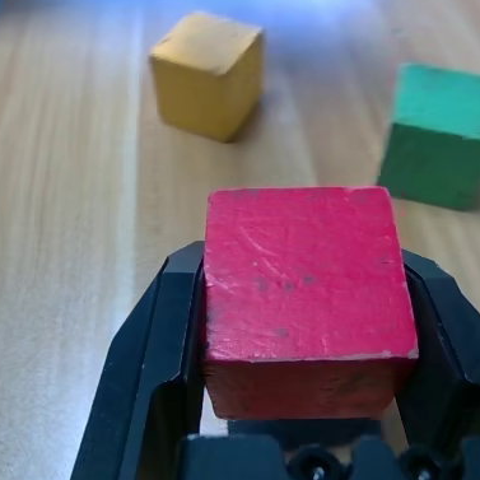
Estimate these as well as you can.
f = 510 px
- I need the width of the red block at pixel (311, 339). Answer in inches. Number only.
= 1.6
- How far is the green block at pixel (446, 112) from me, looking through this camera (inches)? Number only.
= 7.4
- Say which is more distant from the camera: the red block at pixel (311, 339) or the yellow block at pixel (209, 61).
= yellow block
